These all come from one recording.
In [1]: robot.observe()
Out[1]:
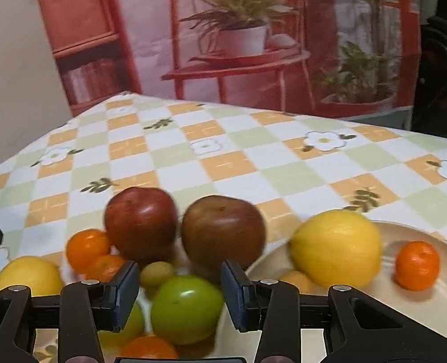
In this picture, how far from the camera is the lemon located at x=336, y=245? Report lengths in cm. Depth: 20.3 cm.
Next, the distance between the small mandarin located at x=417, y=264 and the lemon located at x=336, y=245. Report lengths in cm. roughly 6.7 cm
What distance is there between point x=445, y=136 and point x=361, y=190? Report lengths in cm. That's roughly 115.2 cm.
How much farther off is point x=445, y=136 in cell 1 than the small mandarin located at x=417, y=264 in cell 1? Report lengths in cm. Point x=445, y=136 in cell 1 sits 94.6 cm further back.
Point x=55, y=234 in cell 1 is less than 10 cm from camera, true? no
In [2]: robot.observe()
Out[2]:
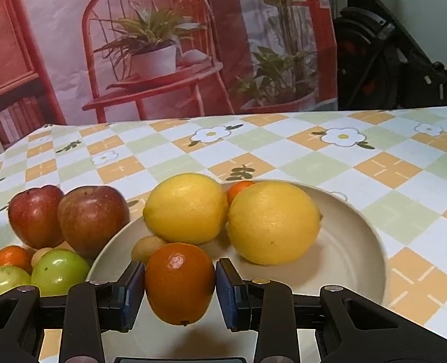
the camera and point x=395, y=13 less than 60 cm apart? no
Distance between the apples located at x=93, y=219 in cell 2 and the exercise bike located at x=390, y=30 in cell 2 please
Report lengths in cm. I'd say 121.2 cm.
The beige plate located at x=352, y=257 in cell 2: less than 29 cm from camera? yes
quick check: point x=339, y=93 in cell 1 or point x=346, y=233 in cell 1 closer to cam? point x=346, y=233 in cell 1
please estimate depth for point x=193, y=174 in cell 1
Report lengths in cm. About 38.6 cm from the camera.
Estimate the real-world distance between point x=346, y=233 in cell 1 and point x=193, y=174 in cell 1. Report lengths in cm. ~22.0 cm
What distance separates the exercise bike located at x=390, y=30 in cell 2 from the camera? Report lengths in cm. Roughly 101.9 cm.
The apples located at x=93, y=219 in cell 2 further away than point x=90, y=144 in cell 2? no
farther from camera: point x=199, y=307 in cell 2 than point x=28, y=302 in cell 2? yes
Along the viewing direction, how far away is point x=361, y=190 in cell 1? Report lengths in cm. The camera is 32.9 cm from point x=361, y=190 in cell 1.
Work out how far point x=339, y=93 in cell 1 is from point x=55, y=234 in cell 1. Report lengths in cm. I'd say 103.0 cm.
